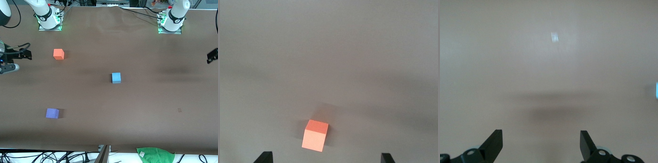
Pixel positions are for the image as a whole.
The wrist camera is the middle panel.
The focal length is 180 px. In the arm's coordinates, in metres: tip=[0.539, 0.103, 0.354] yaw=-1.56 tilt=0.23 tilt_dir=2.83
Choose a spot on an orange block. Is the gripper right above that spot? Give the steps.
Orange block: at (314, 136)
Where the gripper would land: (344, 68)
Error right in the image ≈ -0.081 m
Error up in the image ≈ -0.182 m
Image right, in the arm's axes = (cos(yaw), sin(yaw)) = (cos(-1.56), sin(-1.56)) = (0.011, -1.000)
Image up, in the arm's axes = (-sin(yaw), cos(yaw)) = (1.000, 0.011)
Move = error right × image right + error up × image up = -0.081 × (0.011, -1.000) + (-0.182) × (1.000, 0.011) = (-0.183, 0.079) m
New position = tip + move = (0.539, 0.103) + (-0.183, 0.079) = (0.356, 0.182) m
Distance to move = √((-0.183)² + 0.079²) = 0.199 m
Lined up (within 0.02 m)? 0.199 ≥ 0.02, so no
